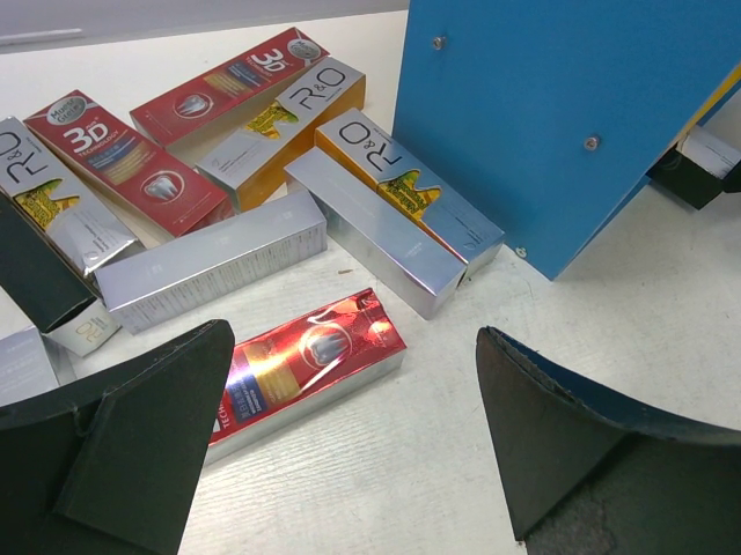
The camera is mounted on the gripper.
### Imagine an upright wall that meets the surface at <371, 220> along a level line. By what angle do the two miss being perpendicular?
About 1°

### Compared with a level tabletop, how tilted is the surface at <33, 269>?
About 4°

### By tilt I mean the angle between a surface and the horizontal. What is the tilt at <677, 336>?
About 0°

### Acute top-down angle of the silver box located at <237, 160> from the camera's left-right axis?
About 56°

